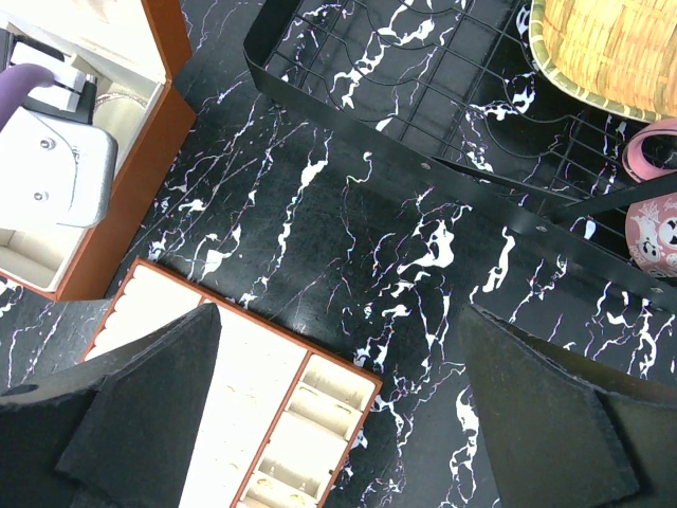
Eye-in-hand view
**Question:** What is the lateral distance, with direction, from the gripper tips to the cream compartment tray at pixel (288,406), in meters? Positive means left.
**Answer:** 0.039

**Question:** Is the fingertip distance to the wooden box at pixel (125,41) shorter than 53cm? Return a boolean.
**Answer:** True

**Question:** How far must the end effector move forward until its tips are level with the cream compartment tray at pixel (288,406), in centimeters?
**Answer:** 3.5

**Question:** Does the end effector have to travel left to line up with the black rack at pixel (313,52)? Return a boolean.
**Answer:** True

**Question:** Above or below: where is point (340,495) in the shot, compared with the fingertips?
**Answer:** Below

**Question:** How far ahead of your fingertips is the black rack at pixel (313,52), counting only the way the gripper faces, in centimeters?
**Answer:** 28.6

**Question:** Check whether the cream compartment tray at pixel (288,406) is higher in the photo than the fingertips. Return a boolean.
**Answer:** False

